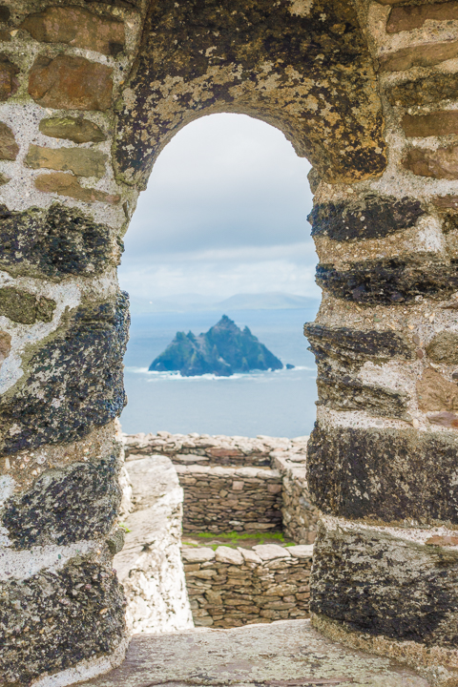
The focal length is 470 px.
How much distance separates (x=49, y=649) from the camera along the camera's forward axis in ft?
4.10

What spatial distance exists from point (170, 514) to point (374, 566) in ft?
10.6

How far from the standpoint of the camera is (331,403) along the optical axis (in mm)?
1491

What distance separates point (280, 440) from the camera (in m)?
8.57

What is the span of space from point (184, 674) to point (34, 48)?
1.72m

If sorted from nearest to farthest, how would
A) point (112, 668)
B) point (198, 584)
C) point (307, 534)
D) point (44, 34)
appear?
point (44, 34), point (112, 668), point (198, 584), point (307, 534)

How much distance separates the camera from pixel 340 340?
143 centimetres

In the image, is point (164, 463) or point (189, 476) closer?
point (164, 463)

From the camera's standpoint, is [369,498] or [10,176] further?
[369,498]

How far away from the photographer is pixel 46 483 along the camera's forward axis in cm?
124

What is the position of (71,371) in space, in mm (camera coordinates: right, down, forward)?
(-422, 75, 1244)

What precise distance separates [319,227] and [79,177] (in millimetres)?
762

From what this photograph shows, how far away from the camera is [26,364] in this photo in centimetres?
121

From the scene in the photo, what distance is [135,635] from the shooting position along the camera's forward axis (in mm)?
1666

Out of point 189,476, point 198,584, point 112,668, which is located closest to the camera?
point 112,668

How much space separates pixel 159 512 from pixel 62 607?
321 centimetres

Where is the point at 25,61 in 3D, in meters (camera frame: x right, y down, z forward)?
(-0.50, -0.70, 1.15)

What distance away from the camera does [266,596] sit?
5254 millimetres

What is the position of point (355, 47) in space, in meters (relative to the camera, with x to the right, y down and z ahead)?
(0.36, -0.83, 1.31)

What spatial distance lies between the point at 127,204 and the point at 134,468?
16.0 ft

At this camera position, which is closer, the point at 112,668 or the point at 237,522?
the point at 112,668

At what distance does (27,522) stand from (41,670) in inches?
16.1

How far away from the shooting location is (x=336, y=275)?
4.81 ft
